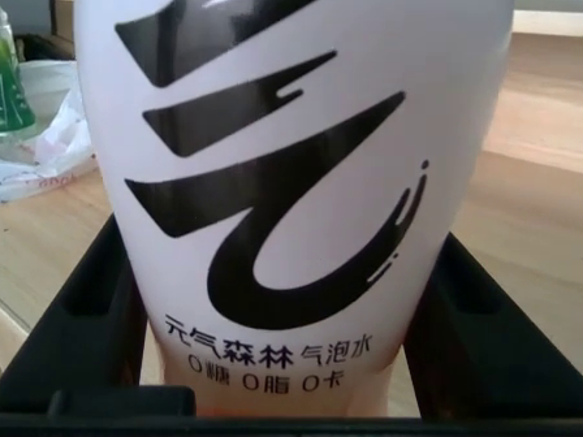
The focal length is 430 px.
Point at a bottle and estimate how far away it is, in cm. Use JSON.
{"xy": [292, 138], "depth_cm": 5.5}
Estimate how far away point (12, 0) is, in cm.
80.1
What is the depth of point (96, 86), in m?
0.063
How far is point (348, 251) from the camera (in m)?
0.065
